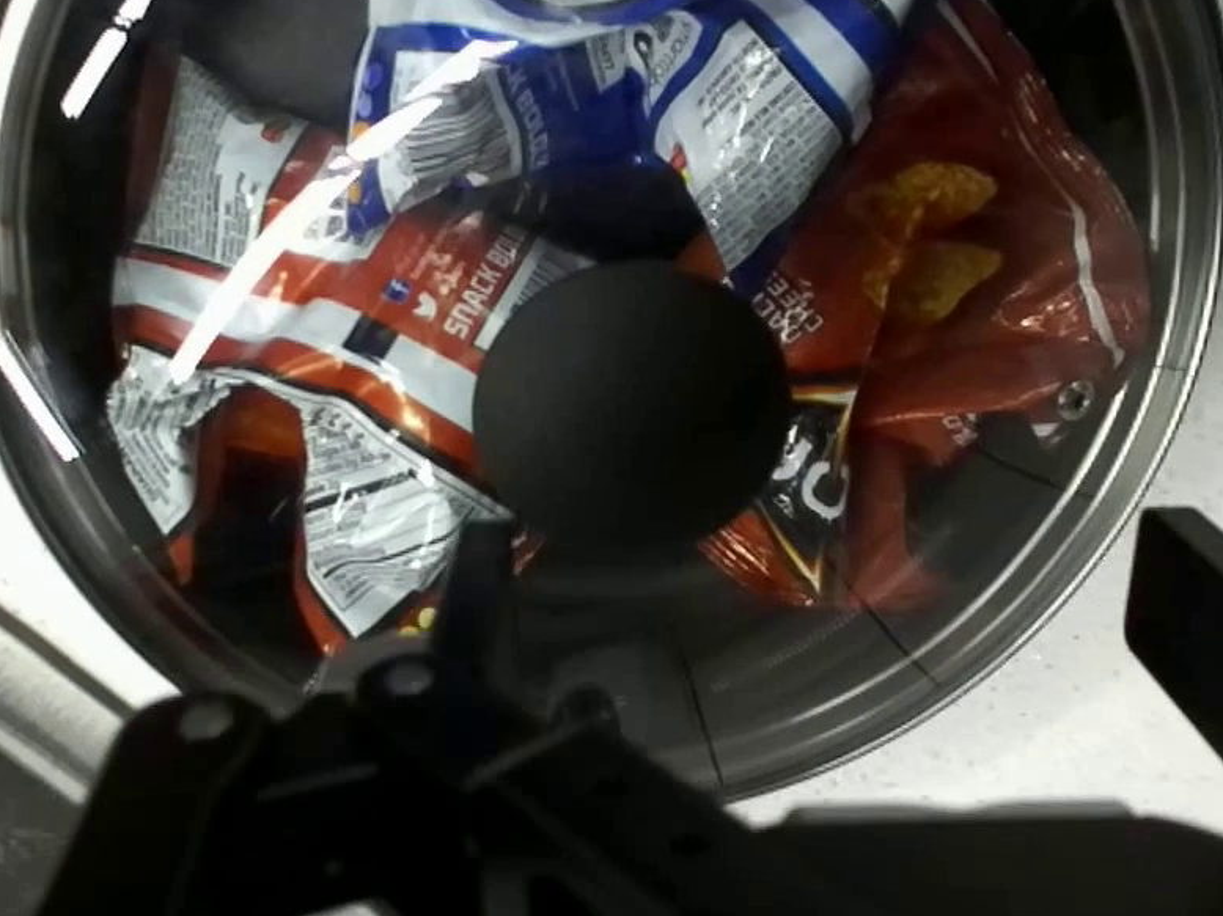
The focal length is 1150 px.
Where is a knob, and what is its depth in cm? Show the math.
Position in the image: (629, 406)
Opposite edges: (473, 424), (790, 399)
Span in pixels = √((790 − 473)² + (424 − 399)²) = 318 px
Real span ≈ 6.1 cm
Distance from the camera = focal length × real span / span in pixels = 1150 × 6.1 / 318 = 22.1 cm
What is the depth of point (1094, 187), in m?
0.275
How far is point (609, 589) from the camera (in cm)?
34.6
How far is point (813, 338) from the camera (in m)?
0.278
